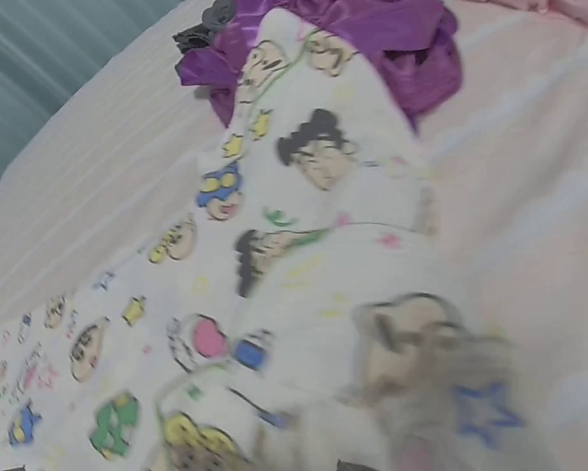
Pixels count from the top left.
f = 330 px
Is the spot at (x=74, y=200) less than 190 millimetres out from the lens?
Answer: No.
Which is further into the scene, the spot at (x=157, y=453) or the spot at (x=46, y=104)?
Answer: The spot at (x=46, y=104).
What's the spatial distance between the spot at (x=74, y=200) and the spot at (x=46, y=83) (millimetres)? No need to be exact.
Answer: 1077 millimetres.
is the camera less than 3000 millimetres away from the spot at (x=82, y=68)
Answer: Yes.
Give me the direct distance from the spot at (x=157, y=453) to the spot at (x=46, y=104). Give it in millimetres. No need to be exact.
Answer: 1470 millimetres.
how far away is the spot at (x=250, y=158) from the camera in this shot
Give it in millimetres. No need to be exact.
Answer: 230 millimetres.
